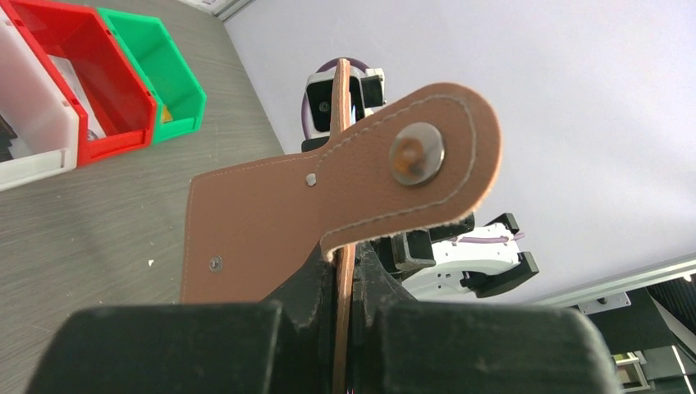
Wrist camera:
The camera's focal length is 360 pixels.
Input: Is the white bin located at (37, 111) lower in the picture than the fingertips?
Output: no
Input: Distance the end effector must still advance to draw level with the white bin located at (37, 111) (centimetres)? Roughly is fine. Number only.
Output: 23
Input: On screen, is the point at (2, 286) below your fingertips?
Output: yes
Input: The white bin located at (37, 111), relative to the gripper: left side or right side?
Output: left
